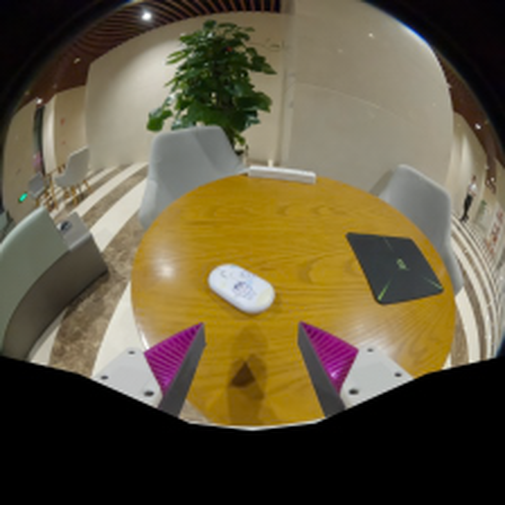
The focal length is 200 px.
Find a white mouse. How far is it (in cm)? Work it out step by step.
Position in the image: (240, 287)
Opposite edges: (232, 306), (248, 273)
Span in the image = √((248 − 232)² + (306 − 273)²) = 37 px
True span ≈ 5.2 cm
Distance from the camera = focal length × true span ÷ span in the image = 200 × 5.2 ÷ 37 = 28.1 cm
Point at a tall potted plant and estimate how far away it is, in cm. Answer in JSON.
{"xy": [215, 93], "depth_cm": 119.6}
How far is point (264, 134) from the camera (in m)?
3.134
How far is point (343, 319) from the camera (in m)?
0.265
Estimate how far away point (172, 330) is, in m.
0.242
